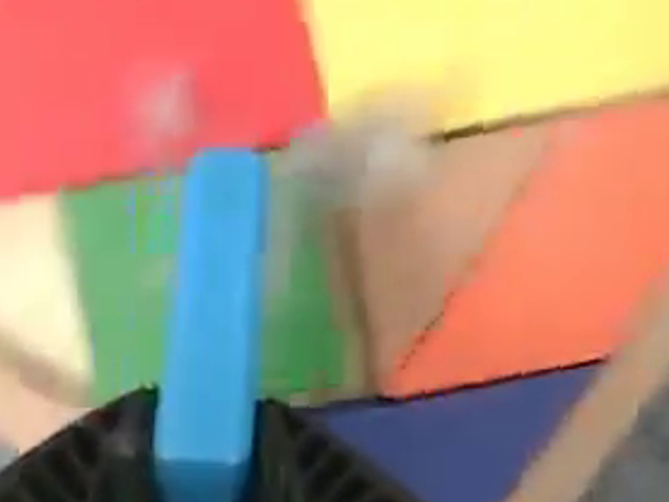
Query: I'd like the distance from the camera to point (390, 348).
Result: About 15.8 cm
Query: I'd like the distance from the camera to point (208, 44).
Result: About 14.8 cm
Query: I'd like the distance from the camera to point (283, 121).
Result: About 15.1 cm
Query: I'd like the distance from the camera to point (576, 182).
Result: About 15.7 cm
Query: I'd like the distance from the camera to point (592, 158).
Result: About 15.7 cm
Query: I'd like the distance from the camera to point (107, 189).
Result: About 15.0 cm
